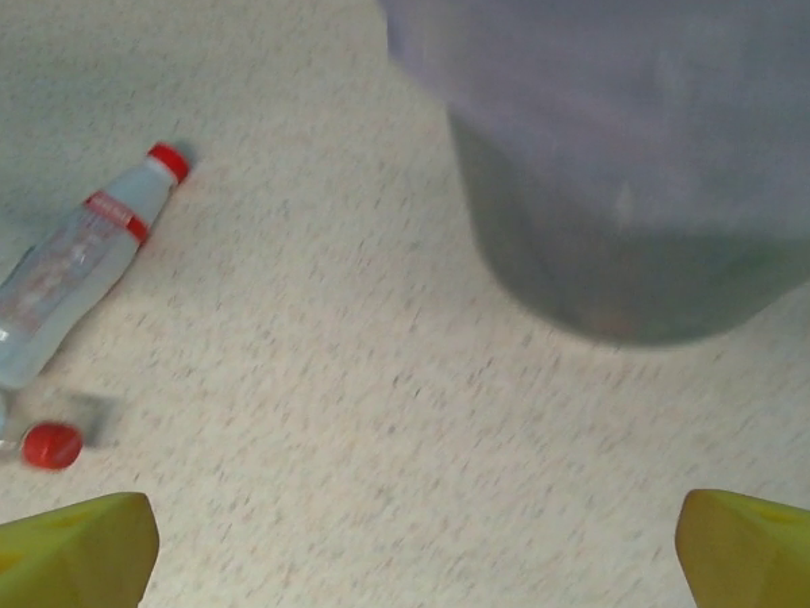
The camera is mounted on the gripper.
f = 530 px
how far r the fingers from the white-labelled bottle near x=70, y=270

351 millimeters

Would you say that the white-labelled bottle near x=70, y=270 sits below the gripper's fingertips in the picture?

no

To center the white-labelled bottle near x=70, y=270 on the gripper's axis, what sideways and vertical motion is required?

228 millimeters left; 52 millimeters down

